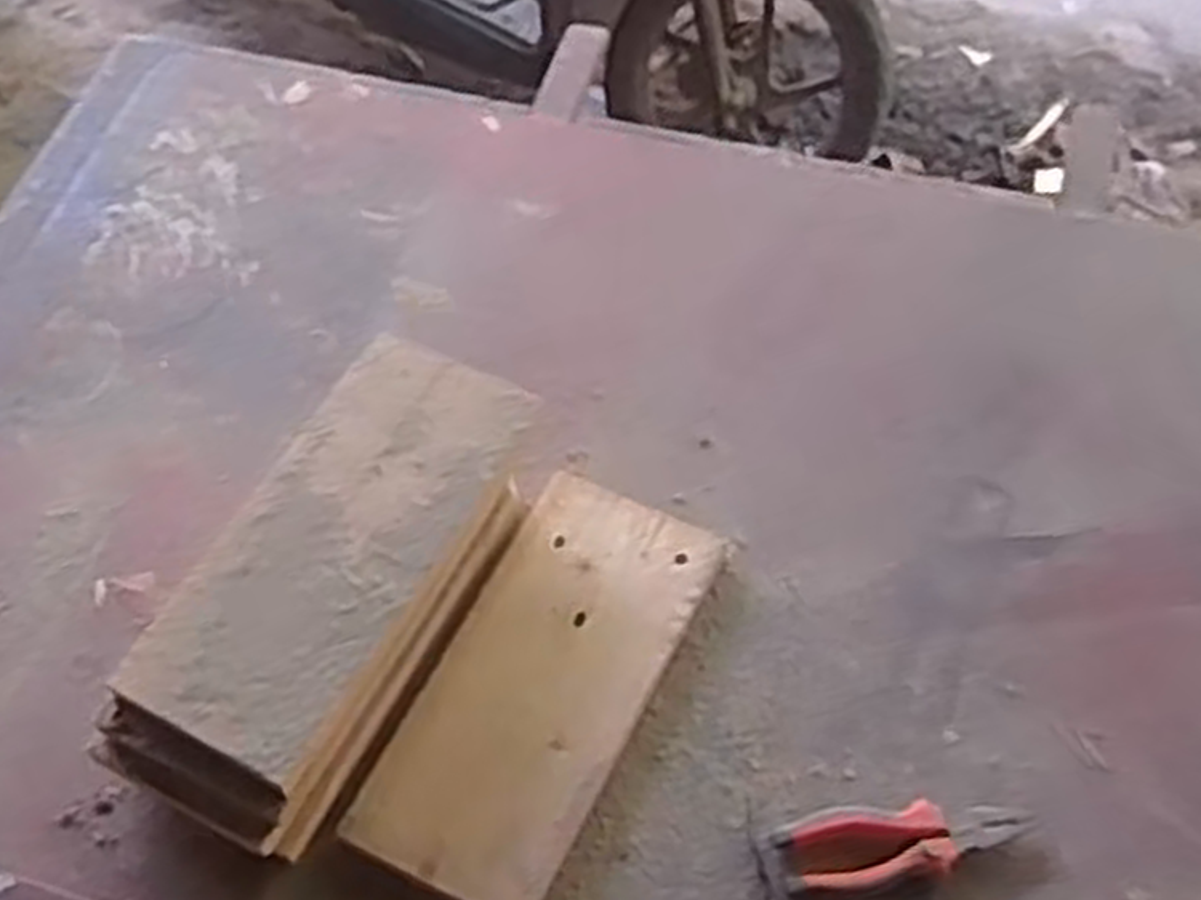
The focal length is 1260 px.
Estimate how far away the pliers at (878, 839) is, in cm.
80.7
